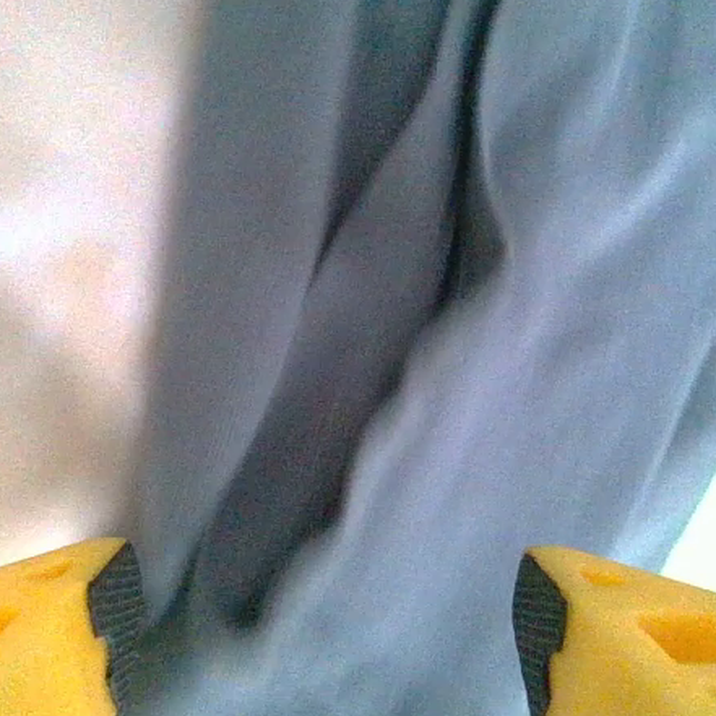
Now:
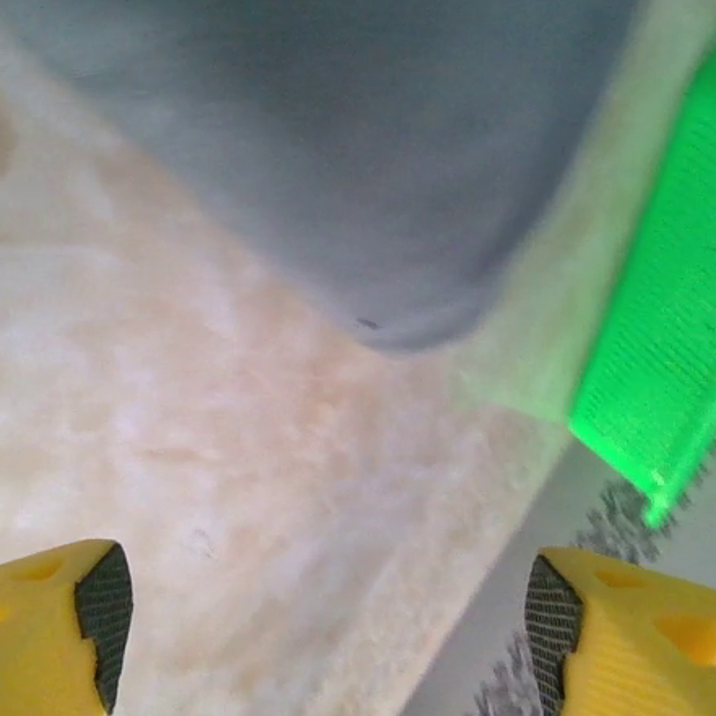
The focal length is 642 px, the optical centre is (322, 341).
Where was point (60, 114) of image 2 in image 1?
out of view
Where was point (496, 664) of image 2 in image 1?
out of view
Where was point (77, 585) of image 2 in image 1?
on the gripper
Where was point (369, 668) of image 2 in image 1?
out of view
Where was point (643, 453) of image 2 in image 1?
out of view
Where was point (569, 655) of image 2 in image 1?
on the gripper
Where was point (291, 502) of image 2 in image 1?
out of view
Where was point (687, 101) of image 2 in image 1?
out of view
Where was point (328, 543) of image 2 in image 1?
out of view
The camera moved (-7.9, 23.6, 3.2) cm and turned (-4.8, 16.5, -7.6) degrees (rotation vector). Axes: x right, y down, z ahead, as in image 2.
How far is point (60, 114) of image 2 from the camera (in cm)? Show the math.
In image 1: out of view, so can't triangulate
Depth ≈ 12.1 cm
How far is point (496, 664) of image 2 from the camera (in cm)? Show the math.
In image 1: out of view, so can't triangulate
Depth ≈ 63.2 cm
